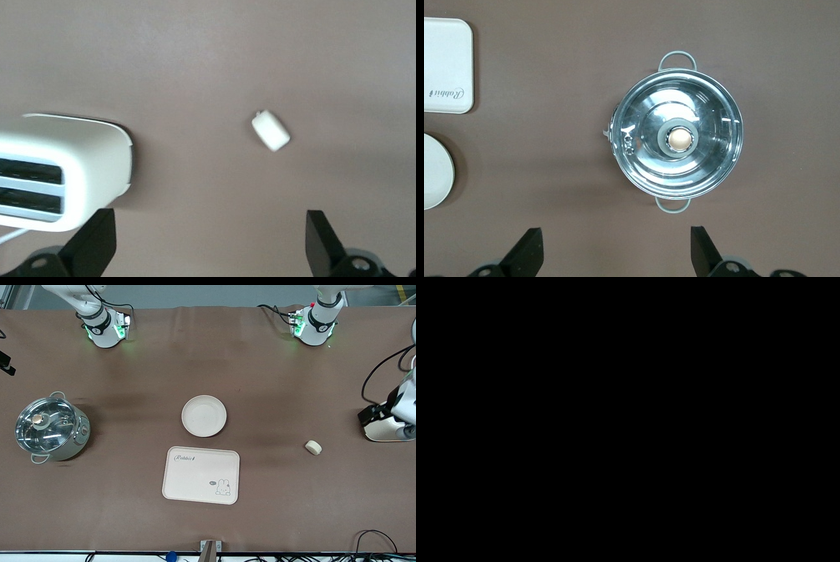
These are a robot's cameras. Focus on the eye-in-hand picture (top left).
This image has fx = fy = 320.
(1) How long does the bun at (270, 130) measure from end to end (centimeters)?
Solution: Looks like 7.0 cm.
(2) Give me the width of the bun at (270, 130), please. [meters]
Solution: I'd estimate 0.042 m.
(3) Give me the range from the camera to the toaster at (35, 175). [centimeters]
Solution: The toaster at (35, 175) sits about 44.8 cm away.
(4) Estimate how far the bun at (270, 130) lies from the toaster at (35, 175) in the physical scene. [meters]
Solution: They're about 0.351 m apart.
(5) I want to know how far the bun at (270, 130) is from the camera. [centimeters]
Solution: 52.3 cm.
